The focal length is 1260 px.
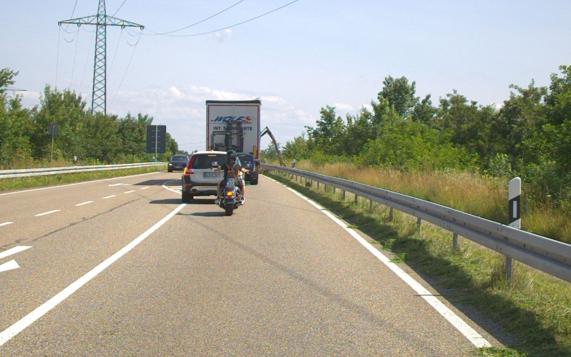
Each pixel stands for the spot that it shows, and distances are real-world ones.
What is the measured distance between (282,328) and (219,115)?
160ft

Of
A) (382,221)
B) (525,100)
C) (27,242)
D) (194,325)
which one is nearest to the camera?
(194,325)

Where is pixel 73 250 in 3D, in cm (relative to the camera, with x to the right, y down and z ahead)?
(-318, 107, 1893)

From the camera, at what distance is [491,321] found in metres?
11.5

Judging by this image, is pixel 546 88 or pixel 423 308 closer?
pixel 423 308

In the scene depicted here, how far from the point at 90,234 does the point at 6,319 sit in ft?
37.1

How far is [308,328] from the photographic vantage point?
35.7ft

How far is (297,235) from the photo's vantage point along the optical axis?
74.7 ft

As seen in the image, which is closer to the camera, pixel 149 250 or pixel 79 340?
pixel 79 340

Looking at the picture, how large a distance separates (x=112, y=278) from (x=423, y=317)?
4455mm

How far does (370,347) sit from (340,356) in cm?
51

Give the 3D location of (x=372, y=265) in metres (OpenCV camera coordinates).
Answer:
(1.17, 1.17, 16.97)

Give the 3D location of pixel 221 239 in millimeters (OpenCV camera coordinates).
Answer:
(-1100, 1040, 21774)

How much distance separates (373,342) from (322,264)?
6930 millimetres

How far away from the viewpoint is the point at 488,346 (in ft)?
32.9

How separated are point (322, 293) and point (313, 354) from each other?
13.5ft

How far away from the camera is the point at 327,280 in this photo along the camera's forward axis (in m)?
14.9

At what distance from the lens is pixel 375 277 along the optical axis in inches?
603

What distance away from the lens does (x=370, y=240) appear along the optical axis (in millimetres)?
21670

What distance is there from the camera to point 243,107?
195 ft

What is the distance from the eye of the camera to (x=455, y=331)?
35.4ft

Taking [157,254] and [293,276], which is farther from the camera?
[157,254]

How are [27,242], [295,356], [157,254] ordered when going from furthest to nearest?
1. [27,242]
2. [157,254]
3. [295,356]
